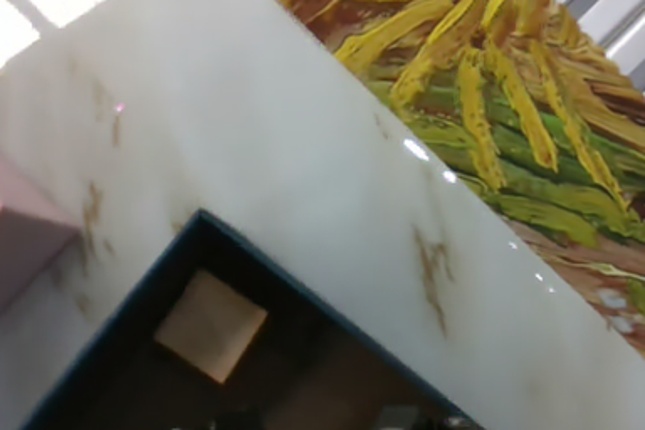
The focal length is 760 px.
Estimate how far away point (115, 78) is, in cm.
31.4
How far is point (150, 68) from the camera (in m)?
0.314
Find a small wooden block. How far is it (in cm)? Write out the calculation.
Location: (210, 326)
Edges: (188, 360), (234, 290)
Size in pixels = √((234 − 188)² + (360 − 290)²) = 84 px
Actual size ≈ 3.1 cm
Depth = focal length × actual size ÷ size in pixels = 760 × 3.1 ÷ 84 = 28.0 cm
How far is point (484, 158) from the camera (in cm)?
30.9
